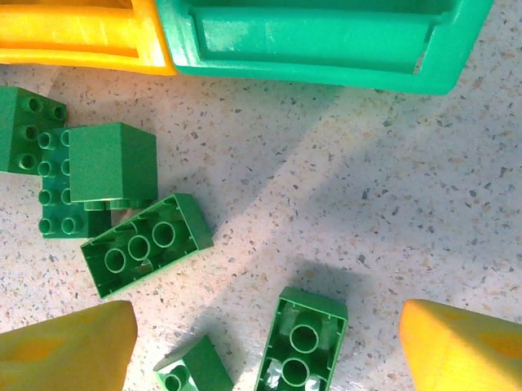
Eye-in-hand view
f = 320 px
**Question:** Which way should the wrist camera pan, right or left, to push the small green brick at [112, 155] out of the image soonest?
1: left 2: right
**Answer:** 2

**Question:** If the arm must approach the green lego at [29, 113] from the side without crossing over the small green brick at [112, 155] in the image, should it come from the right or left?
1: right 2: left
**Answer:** 2

